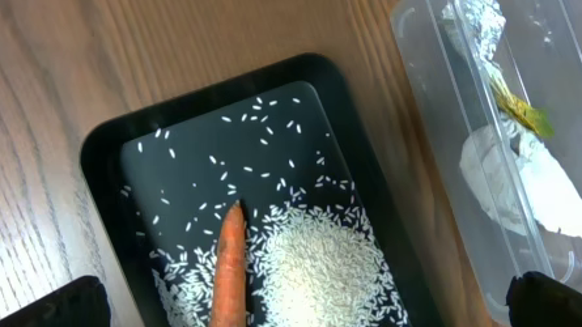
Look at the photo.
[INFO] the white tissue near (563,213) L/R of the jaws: right
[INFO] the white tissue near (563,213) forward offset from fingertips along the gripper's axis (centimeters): 22.3
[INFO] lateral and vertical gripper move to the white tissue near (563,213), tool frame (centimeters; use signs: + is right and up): 21.6, -13.3
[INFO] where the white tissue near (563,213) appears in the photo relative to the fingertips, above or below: above
